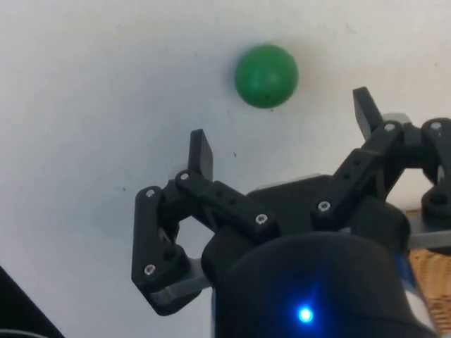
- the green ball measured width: 1.6 inches.
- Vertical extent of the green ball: 1.7 inches.
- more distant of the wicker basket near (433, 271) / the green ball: The wicker basket.
